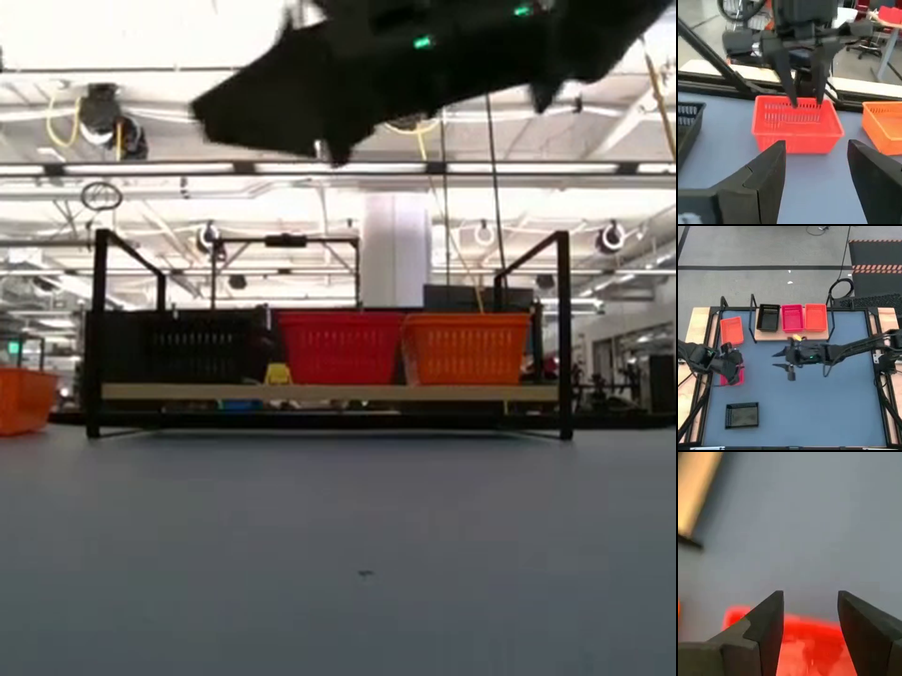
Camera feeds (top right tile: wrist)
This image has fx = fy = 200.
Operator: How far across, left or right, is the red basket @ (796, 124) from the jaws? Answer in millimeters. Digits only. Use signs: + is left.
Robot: 13
